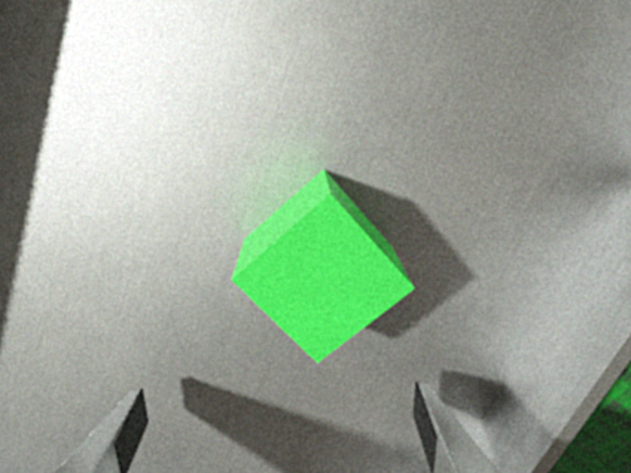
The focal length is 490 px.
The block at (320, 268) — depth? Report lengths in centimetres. About 13.0cm.
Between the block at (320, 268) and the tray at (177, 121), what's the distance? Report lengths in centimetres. About 6.5cm.
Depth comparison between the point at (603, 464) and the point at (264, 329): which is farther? The point at (603, 464).
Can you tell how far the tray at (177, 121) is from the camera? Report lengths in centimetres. About 15.1cm.
